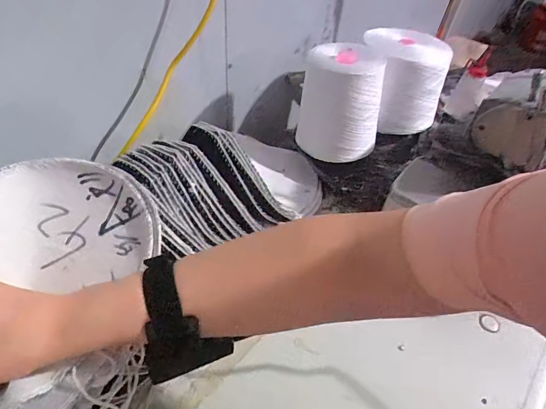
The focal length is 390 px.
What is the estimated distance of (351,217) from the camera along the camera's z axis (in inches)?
11.69

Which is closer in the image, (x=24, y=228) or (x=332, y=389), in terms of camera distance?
(x=24, y=228)

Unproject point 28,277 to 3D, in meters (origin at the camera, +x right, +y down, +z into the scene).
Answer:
(-0.203, 0.061, 0.322)

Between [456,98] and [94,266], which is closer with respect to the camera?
[94,266]

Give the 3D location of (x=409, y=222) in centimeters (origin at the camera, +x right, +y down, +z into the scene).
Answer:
(9.5, 1.2, 27.0)

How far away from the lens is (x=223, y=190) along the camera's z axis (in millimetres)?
480

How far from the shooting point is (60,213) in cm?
33.2

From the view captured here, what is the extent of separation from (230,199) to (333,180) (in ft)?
0.812

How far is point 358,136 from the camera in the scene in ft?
2.082

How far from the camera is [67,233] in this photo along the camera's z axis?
1.102 ft

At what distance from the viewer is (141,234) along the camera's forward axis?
34.1cm

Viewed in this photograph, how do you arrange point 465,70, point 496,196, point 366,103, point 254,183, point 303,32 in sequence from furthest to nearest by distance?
point 303,32, point 465,70, point 366,103, point 254,183, point 496,196

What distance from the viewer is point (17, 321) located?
0.249 meters

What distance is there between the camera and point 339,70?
56.6 cm

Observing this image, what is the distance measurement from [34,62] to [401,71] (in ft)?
1.942

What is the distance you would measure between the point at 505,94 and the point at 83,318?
57.3 centimetres

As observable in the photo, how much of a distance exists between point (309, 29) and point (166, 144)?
88.3 cm

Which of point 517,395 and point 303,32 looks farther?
point 303,32

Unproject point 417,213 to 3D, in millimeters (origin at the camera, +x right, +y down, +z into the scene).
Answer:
(101, 7, 272)

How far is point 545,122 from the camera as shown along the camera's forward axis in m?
0.477

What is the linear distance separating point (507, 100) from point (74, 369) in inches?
22.57

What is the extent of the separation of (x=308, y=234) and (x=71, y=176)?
20.6cm

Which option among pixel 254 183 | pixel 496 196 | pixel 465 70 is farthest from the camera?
pixel 465 70
